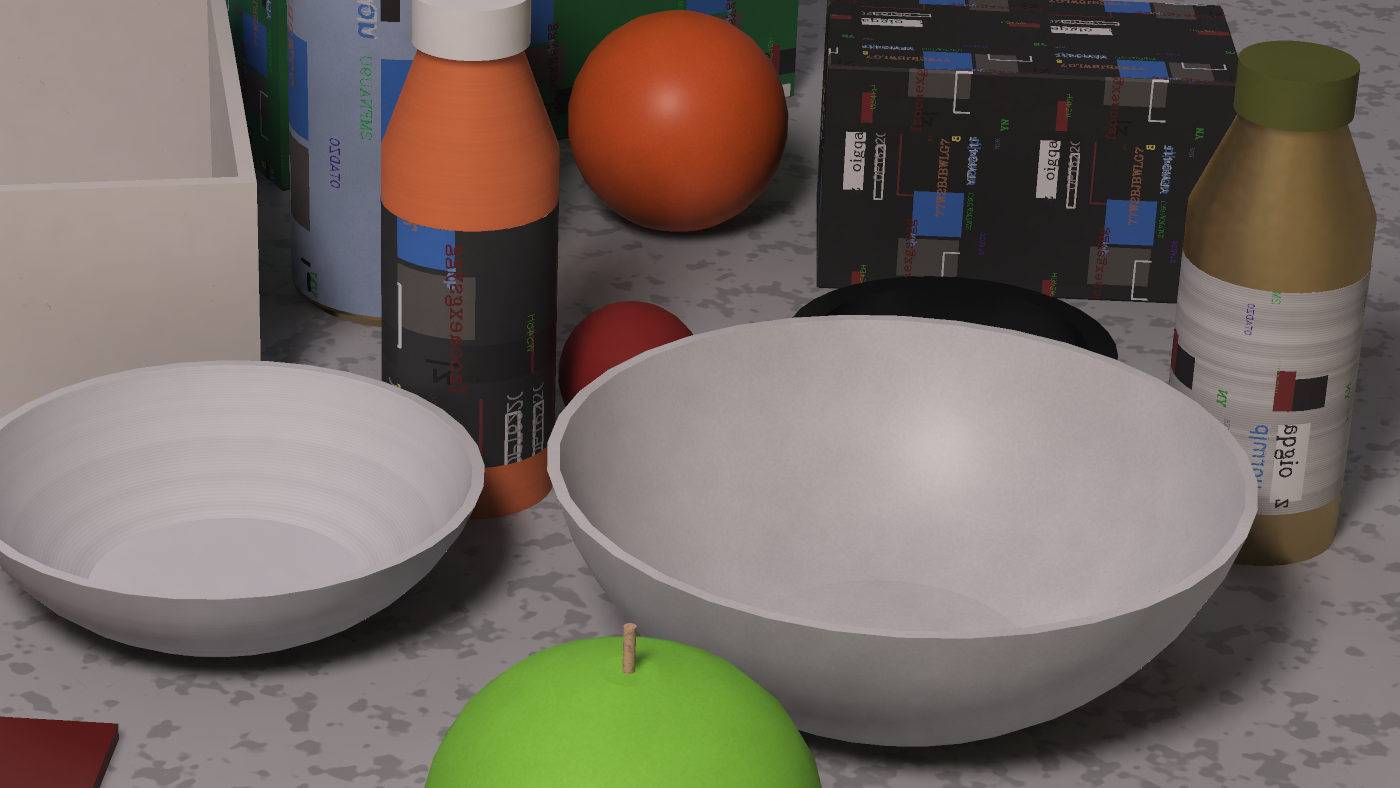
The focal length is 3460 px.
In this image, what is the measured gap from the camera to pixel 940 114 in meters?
1.02

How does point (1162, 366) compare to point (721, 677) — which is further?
point (1162, 366)

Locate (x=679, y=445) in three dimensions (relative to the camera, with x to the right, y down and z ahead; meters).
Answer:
(-0.005, 0.013, 0.874)

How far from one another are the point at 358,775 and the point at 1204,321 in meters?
0.25

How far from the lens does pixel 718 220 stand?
1066 millimetres

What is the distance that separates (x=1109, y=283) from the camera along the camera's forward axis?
1042 mm

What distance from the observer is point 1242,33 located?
1.27 metres

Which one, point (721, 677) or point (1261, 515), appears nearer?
point (721, 677)

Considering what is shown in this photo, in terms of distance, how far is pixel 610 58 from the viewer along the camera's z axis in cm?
105.2

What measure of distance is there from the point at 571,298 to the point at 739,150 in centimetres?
6.9

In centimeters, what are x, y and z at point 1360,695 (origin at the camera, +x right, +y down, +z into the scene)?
(16.0, 7.3, 83.9)

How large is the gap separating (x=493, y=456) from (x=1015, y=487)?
0.443 ft

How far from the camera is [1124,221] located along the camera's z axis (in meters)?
1.03

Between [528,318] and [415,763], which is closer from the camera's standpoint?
[415,763]

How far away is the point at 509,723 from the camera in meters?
0.68

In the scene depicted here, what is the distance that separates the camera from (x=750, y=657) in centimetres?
76.4

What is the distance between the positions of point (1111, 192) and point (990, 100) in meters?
0.05
